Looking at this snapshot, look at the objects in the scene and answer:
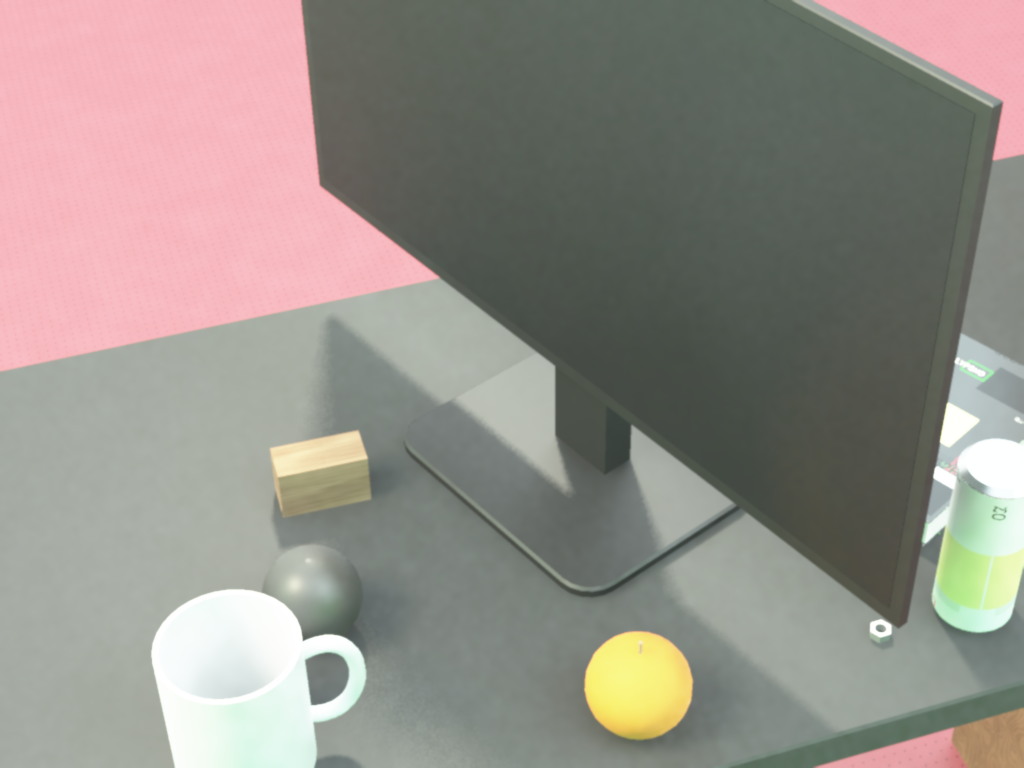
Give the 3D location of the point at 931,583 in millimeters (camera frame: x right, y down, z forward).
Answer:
(287, 137, 1299)

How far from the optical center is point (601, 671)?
46.34 inches

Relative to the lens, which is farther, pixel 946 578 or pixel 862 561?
pixel 946 578

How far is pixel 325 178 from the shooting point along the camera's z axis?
4.883 ft

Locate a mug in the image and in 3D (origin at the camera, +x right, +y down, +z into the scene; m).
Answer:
[238, 664], at (-0.173, 0.177, 1.201)

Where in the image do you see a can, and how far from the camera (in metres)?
[983, 538], 1.203 metres

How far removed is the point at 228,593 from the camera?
1157 millimetres

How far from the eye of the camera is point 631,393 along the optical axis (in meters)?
1.271

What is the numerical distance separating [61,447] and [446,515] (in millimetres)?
298

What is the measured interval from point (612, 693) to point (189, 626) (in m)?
0.262

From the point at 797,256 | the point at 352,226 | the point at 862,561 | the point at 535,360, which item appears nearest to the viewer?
the point at 797,256

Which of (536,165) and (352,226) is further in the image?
(352,226)

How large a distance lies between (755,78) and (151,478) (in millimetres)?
583

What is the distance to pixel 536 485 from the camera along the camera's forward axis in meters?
1.362

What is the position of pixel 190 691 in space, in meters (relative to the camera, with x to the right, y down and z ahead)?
(-0.202, 0.193, 1.191)

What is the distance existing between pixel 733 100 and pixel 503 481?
0.408m

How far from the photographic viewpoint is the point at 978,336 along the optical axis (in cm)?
149.3

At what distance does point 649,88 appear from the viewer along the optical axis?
1107mm

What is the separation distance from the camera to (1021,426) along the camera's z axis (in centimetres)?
138.0
